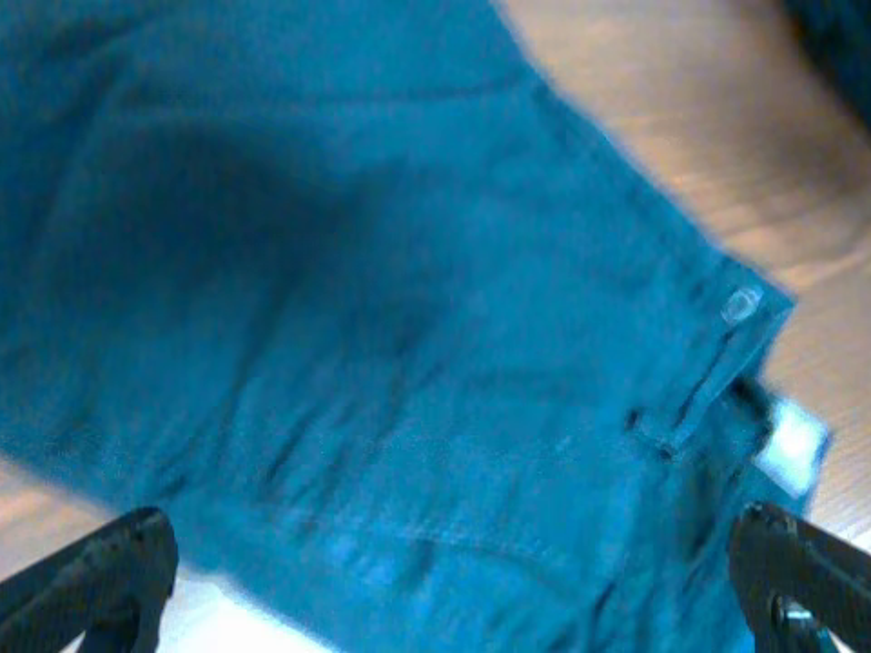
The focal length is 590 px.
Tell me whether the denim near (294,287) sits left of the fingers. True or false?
true
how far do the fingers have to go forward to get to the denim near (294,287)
The denim near (294,287) is 15.8 cm ahead.
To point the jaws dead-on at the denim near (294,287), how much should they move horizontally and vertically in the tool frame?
Go 6.7 cm to the left and 2.1 cm down.
